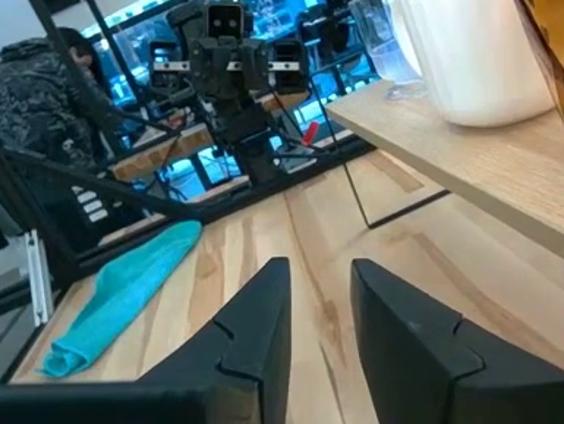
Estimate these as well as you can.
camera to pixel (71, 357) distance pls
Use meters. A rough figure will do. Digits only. 0.52
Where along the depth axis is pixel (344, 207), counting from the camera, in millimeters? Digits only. 614
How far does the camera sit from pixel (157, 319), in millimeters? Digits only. 552
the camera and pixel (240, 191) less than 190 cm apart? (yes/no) Yes.
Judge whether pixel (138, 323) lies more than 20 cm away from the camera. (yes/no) Yes.
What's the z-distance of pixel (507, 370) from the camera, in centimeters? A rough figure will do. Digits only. 6
